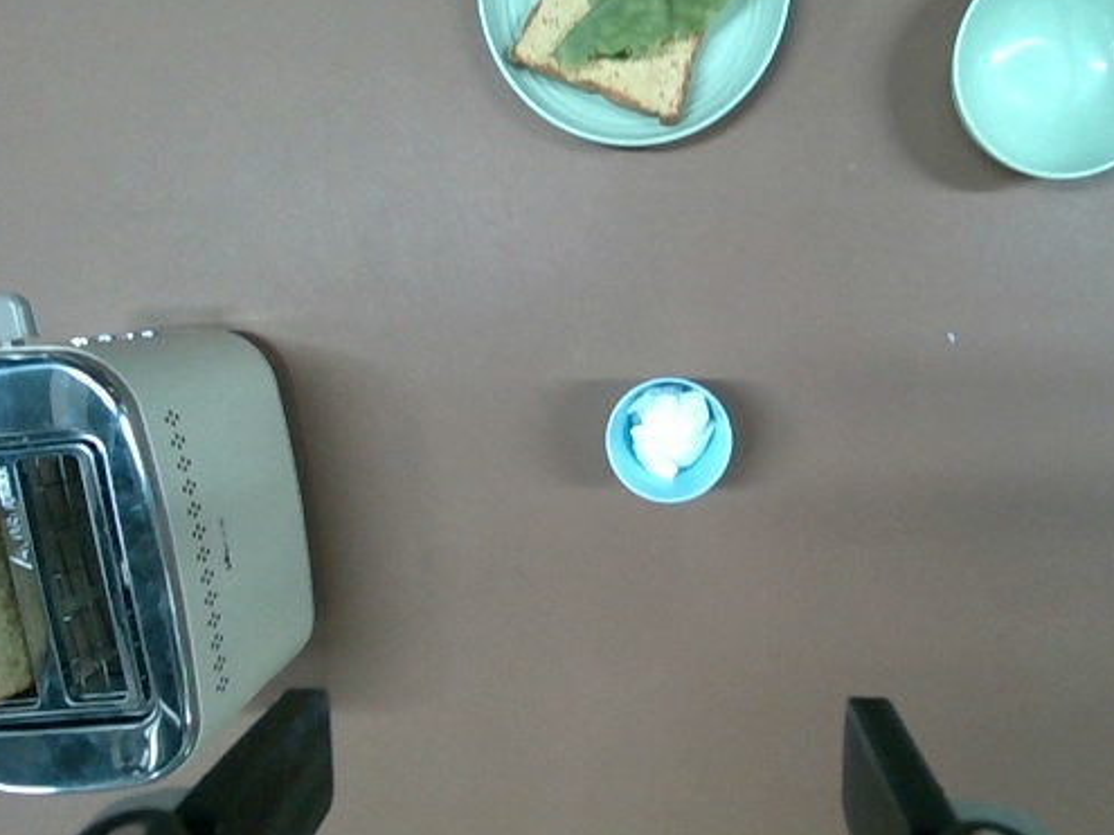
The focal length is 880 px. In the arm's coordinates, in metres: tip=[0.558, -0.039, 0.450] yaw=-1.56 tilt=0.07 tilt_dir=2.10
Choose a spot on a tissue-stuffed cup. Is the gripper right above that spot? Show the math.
Tissue-stuffed cup: at (669, 433)
Going straight down, the gripper lands at: (667, 429)
Gap right in the image ≈ 0.002 m
Gap up in the image ≈ -0.003 m
Image right, in the arm's axes = (cos(yaw), sin(yaw)) = (cos(-1.56), sin(-1.56)) = (0.011, -1.000)
Image up, in the arm's axes = (-sin(yaw), cos(yaw)) = (1.000, 0.011)
Move = gap right × image right + gap up × image up = 0.002 × (0.011, -1.000) + (-0.003) × (1.000, 0.011) = (-0.003, -0.002) m
New position = tip + move = (0.558, -0.039) + (-0.003, -0.002) = (0.555, -0.041) m
Distance to move = √((-0.003)² + (-0.002)²) = 0.004 m
Lined up (within 0.02 m)? 0.004 < 0.02, so yes
